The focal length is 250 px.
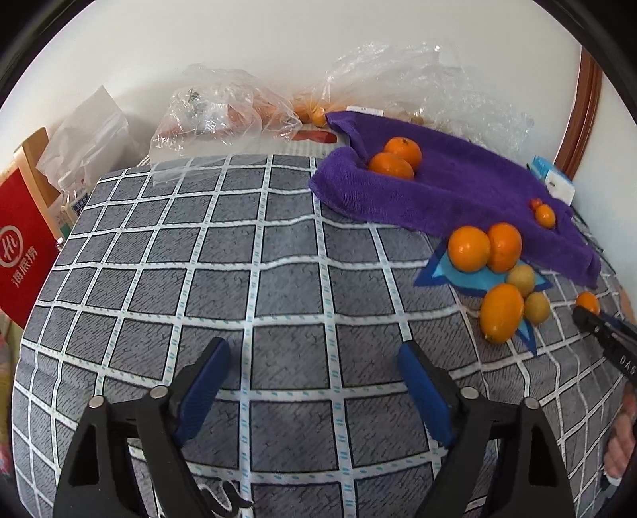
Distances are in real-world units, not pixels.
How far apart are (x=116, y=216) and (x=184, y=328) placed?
5.94 inches

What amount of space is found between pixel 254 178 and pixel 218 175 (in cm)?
3.6

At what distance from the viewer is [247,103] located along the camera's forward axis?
240 millimetres

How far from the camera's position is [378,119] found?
0.28 meters

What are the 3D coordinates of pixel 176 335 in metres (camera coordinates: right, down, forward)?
(-0.074, 0.032, 0.114)

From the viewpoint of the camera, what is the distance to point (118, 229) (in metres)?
0.16

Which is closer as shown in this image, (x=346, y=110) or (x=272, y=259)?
(x=272, y=259)

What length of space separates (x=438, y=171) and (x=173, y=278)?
29.5 centimetres

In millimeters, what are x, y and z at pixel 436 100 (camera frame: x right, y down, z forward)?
(216, -313, 314)

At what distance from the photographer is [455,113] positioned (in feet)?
1.02

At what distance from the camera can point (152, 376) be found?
0.317 feet

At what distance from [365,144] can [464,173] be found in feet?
0.46

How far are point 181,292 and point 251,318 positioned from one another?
1.88 inches

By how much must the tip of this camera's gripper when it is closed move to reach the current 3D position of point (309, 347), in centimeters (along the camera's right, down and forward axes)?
(-0.3, 0.0, -1.5)

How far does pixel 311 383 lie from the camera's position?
0.343 ft

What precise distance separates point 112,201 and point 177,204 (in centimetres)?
8.8

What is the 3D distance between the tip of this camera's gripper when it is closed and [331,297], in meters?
0.03

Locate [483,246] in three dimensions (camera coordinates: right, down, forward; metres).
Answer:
(0.118, -0.020, 0.141)

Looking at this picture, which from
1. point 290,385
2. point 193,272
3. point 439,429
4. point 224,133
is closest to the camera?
point 439,429

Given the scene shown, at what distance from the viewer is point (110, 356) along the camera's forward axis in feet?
0.32

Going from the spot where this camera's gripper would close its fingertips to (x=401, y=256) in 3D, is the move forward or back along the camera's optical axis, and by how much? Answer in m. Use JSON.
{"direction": "forward", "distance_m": 0.030}

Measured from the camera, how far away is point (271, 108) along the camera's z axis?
24.0 centimetres

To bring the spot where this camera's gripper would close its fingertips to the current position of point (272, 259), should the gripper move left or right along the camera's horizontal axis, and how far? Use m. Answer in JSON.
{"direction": "left", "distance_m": 0.026}

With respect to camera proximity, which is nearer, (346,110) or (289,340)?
(289,340)

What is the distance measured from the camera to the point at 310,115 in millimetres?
325

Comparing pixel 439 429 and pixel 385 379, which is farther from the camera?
pixel 385 379

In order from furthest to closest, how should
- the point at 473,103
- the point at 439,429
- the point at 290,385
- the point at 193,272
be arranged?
1. the point at 473,103
2. the point at 193,272
3. the point at 290,385
4. the point at 439,429
